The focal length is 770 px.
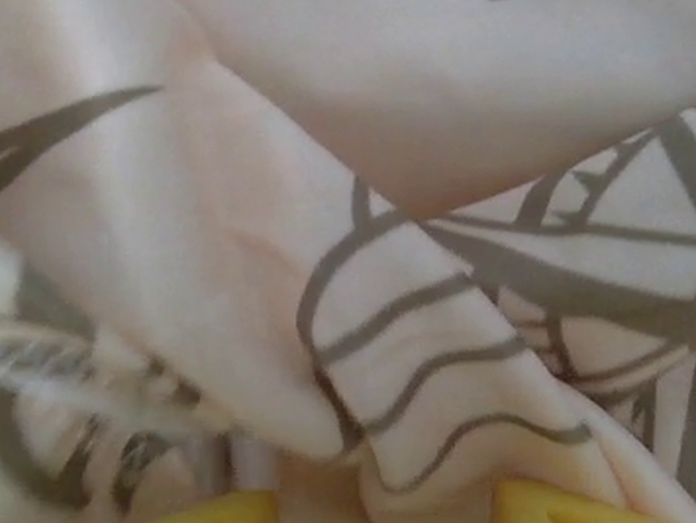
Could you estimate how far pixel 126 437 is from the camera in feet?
0.29

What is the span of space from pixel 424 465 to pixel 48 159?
0.06 m

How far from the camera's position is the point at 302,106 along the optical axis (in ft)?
0.32

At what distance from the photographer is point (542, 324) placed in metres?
0.09

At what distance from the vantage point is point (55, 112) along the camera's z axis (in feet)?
0.28

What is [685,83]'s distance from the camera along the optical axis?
0.09 m

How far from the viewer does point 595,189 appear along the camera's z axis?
87 millimetres

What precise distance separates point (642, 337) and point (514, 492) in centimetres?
2.3

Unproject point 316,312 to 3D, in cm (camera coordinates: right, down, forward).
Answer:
(-0.3, 0.6, 8.6)

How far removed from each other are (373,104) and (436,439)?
4.2 cm

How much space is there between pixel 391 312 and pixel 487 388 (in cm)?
1.4

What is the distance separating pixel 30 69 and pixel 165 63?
0.61 inches

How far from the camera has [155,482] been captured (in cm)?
9.2

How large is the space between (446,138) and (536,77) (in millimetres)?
13

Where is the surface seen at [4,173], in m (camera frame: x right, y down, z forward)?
(-0.039, -0.010, 0.088)

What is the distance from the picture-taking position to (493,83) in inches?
3.71

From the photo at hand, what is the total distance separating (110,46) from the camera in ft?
0.28

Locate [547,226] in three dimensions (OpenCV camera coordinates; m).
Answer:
(0.023, -0.004, 0.088)
